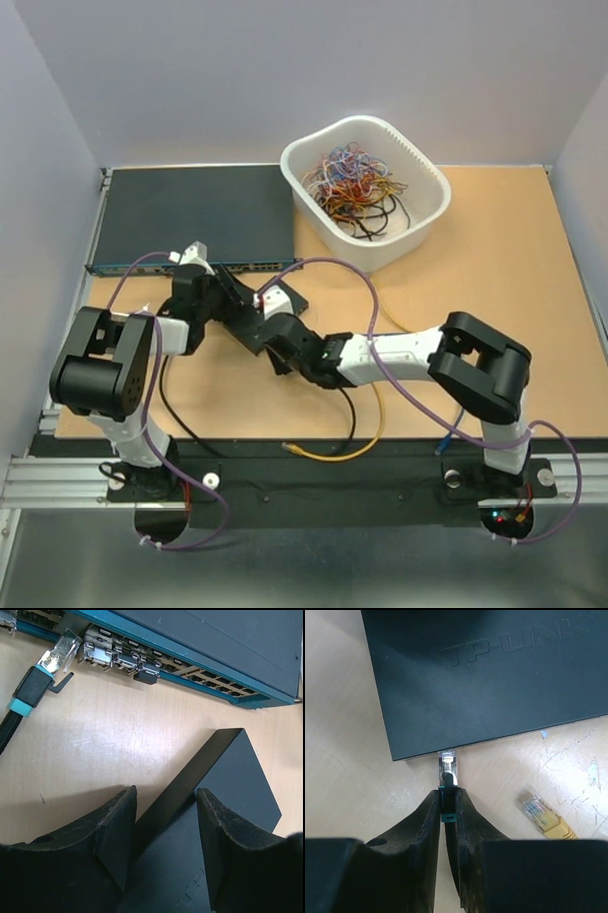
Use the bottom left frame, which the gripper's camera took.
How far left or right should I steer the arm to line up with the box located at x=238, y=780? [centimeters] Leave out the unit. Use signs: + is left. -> -5.1
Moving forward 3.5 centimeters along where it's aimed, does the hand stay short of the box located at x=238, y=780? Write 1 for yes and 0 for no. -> 0
